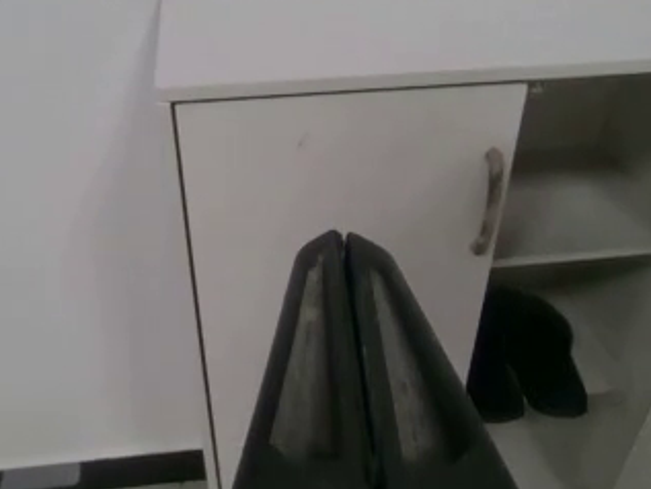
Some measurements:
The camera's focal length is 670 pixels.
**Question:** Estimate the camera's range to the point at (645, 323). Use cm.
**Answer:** Around 77.7 centimeters

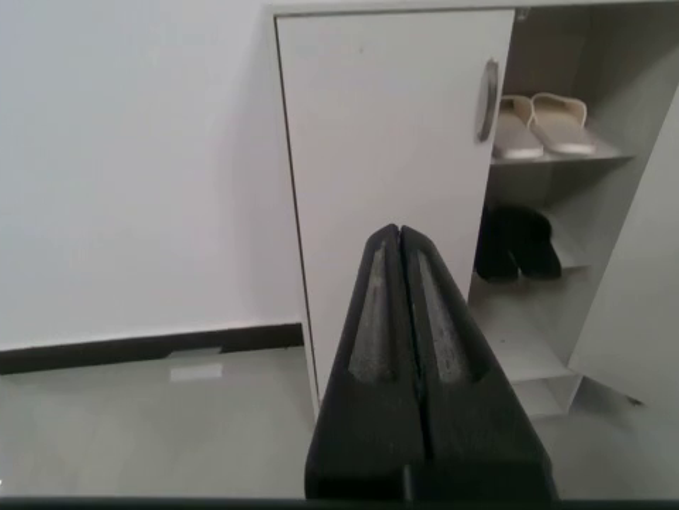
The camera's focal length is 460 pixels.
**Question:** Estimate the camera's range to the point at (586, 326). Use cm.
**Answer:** Around 83.0 centimeters

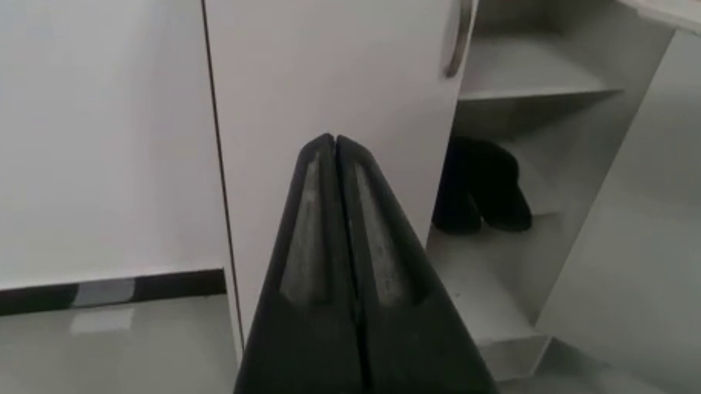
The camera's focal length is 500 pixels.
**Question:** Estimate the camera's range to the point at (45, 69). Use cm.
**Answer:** Around 65.4 centimeters

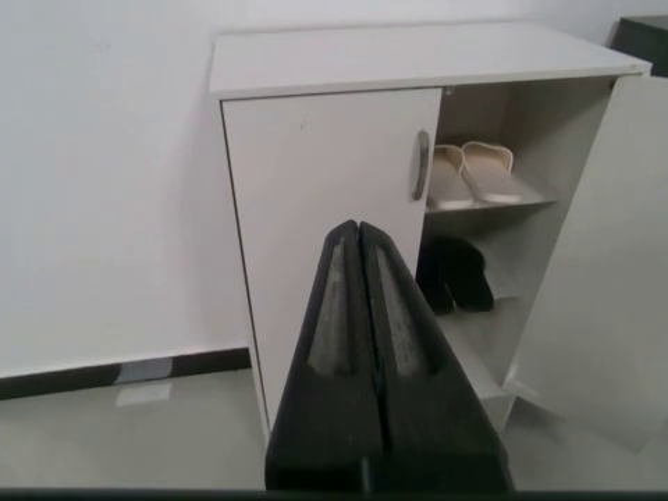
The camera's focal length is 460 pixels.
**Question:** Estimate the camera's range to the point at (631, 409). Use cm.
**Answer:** Around 87.2 centimeters

